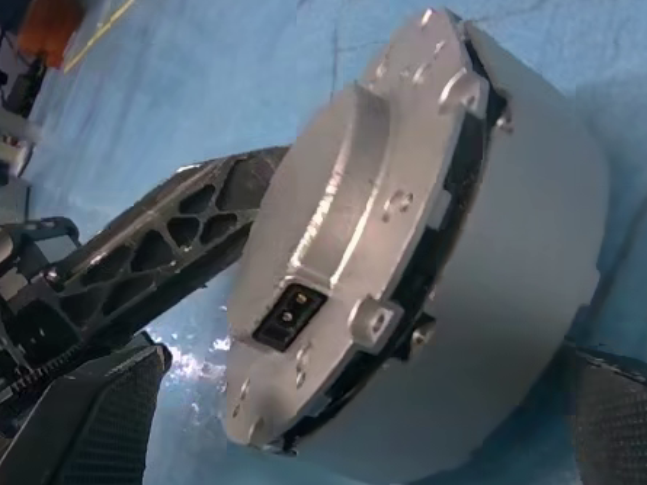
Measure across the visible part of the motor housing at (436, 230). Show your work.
True size: about 7.2 cm
Edge pixels: (290, 454), (538, 74)
Size in the image = sqrt((538 - 290)^2 + (454 - 74)^2) = 454 px
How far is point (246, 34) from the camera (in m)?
0.30
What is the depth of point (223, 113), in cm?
28.9
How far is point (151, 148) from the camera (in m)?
0.38
